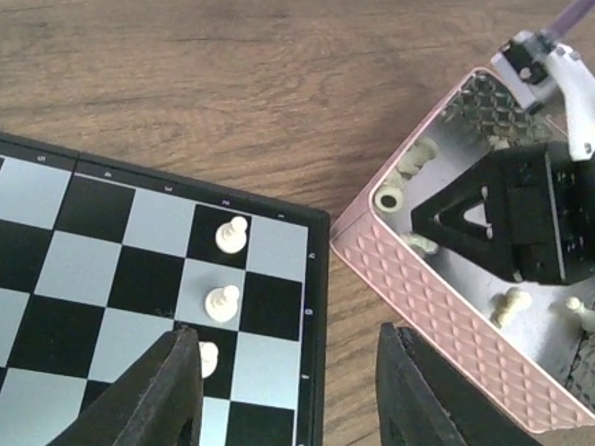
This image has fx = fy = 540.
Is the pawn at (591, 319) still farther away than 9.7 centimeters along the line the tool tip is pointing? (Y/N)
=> Y
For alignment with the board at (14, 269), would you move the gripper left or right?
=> left
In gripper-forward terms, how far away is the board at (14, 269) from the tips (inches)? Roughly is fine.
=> 5
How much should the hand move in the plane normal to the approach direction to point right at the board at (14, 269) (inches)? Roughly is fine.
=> left by 5 / down by 3
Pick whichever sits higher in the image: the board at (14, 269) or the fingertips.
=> the board at (14, 269)
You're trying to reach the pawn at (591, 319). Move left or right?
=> right
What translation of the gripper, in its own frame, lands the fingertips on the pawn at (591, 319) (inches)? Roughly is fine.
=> right by 8 / down by 6 / forward by 8
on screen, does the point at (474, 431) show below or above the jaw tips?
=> below
